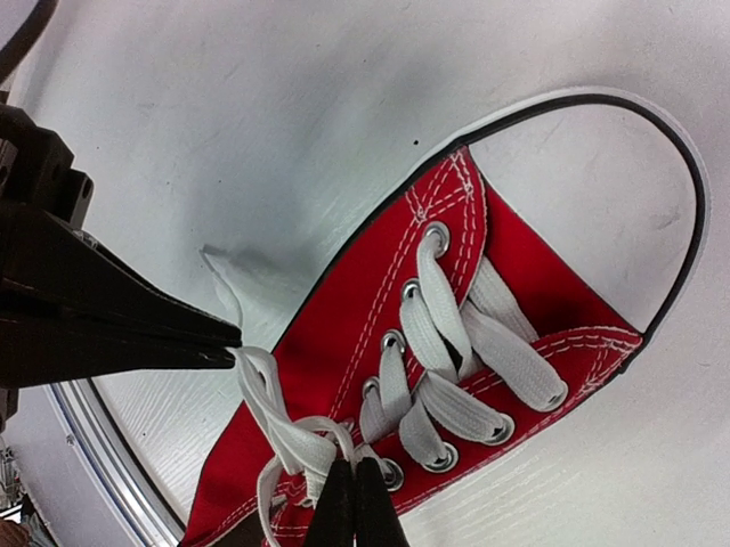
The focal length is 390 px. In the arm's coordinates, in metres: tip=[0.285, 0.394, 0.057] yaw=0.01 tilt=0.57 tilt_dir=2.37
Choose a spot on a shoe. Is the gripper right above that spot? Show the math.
Shoe: pixel (516, 274)
Going straight down, the gripper lands at: (373, 461)
Error right in the picture ~ 0.034 m
Error up in the picture ~ 0.051 m
Picture right, in the arm's axes = (cos(yaw), sin(yaw)) = (cos(0.01), sin(0.01)) = (1.000, 0.010)
Picture up, in the arm's axes = (-sin(yaw), cos(yaw)) = (-0.010, 1.000)
Move = error right * picture right + error up * picture up = 0.034 * (1.000, 0.010) + 0.051 * (-0.010, 1.000) = (0.033, 0.051) m
New position = tip + move = (0.285, 0.394) + (0.033, 0.051) = (0.318, 0.445) m
Length of the move = sqrt(0.033**2 + 0.051**2) = 0.061 m
Lined up (within 0.02 m)? 0.061 >= 0.02, so no
